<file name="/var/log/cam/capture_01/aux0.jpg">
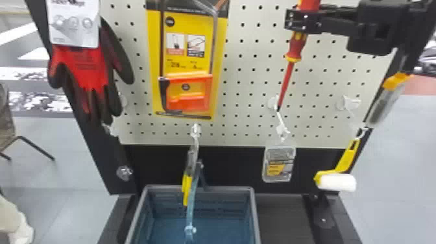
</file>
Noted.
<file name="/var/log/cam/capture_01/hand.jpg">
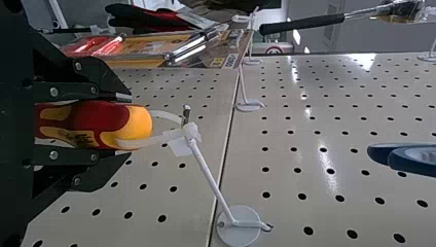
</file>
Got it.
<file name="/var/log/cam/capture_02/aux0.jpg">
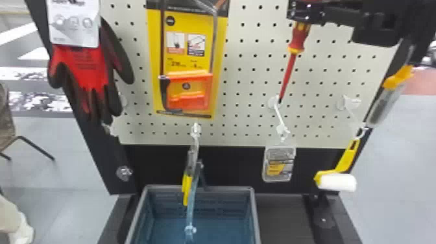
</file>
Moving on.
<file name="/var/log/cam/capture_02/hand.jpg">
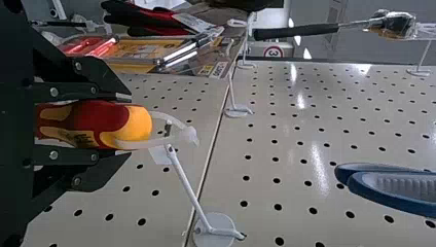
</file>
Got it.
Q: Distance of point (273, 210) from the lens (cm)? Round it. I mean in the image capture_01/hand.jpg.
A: 17 cm
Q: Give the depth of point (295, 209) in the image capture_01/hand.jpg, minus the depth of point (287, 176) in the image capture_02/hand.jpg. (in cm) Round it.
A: -4 cm
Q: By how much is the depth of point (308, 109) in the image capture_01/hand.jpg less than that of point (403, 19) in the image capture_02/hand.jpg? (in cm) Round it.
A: 5 cm
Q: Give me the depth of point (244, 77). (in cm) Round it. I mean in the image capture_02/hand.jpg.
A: 41 cm
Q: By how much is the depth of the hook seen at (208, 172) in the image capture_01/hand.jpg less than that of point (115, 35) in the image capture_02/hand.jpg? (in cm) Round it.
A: 19 cm
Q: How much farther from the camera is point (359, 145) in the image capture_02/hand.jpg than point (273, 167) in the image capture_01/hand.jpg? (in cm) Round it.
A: 4 cm
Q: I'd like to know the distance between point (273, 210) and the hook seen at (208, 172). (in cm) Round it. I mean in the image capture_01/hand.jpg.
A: 7 cm
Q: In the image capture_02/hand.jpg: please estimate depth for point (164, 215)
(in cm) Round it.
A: 19 cm
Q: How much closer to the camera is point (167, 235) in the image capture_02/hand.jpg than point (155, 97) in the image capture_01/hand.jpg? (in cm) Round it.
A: 18 cm
